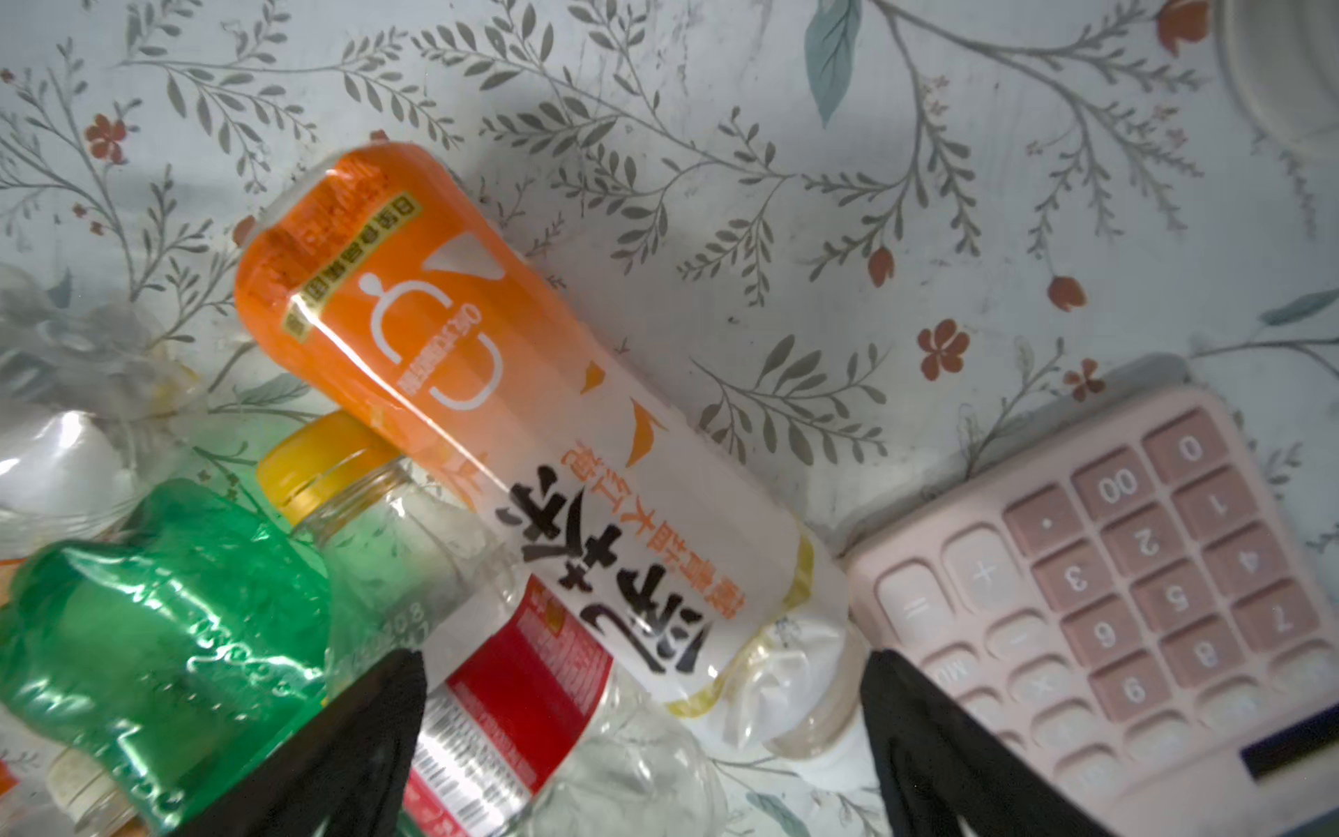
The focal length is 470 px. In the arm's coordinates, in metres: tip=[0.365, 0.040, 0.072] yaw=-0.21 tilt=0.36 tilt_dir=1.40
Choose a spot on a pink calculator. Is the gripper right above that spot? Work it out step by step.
Pink calculator: at (1099, 591)
Spot straight below the gripper: (641, 640)
Gap right in the image ≈ 0.133 m
Gap up in the image ≈ -0.003 m
Image right, in the arm's axes = (cos(yaw), sin(yaw)) = (cos(-0.21), sin(-0.21)) = (0.978, -0.208)
Image up, in the arm's axes = (-sin(yaw), cos(yaw)) = (0.208, 0.978)
Move = gap right * image right + gap up * image up = 0.133 * (0.978, -0.208) + (-0.003) * (0.208, 0.978) = (0.129, -0.031) m
New position = tip + move = (0.365, 0.040) + (0.129, -0.031) = (0.494, 0.009) m
Distance to move = sqrt(0.129^2 + (-0.031)^2) = 0.133 m
Lined up (within 0.02 m)? 0.133 >= 0.02, so no
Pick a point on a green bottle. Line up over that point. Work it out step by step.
Green bottle: at (164, 632)
Spot straight below the gripper: (641, 640)
Gap right in the image ≈ -0.126 m
Gap up in the image ≈ -0.007 m
Image right, in the arm's axes = (cos(yaw), sin(yaw)) = (cos(-0.21), sin(-0.21)) = (0.978, -0.208)
Image up, in the arm's axes = (-sin(yaw), cos(yaw)) = (0.208, 0.978)
Move = gap right * image right + gap up * image up = -0.126 * (0.978, -0.208) + (-0.007) * (0.208, 0.978) = (-0.125, 0.019) m
New position = tip + move = (0.365, 0.040) + (-0.125, 0.019) = (0.240, 0.059) m
Distance to move = sqrt((-0.125)^2 + 0.019^2) = 0.126 m
Already lined up (within 0.02 m)? 0.126 >= 0.02, so no
